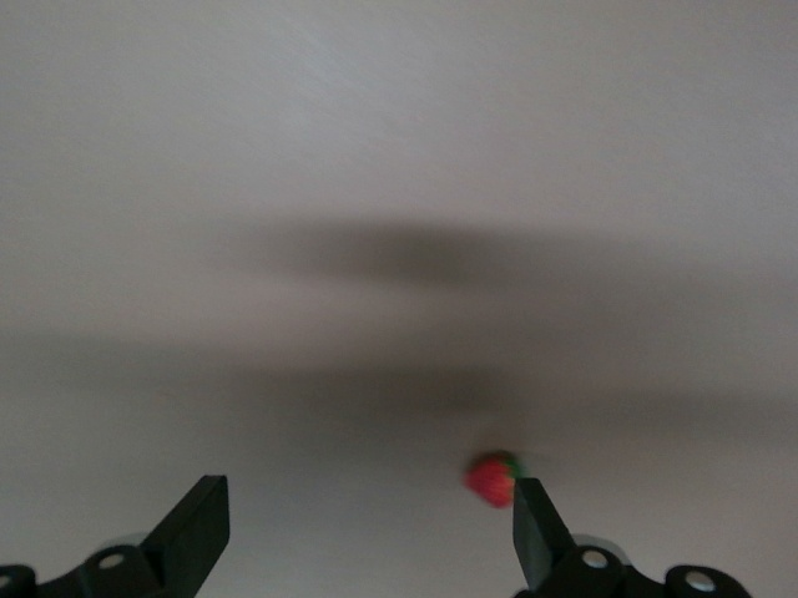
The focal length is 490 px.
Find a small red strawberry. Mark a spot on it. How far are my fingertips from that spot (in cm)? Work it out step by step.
Where the fingertips would meet: pixel (372, 487), depth ≈ 16.4 cm
Small red strawberry: pixel (491, 474), depth ≈ 29.9 cm
Forward = object depth − fingertip depth = 29.9 − 16.4 = 13.5 cm
Right of the fingertips ≈ 6.5 cm
Down from the fingertips ≈ 4.3 cm
Distance = √(forward² + right² + down²) = √(13.5² + 6.5² + 4.3²) = 15.6 cm
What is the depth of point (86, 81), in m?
0.24
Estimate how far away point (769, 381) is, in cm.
30.4
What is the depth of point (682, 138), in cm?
25.9
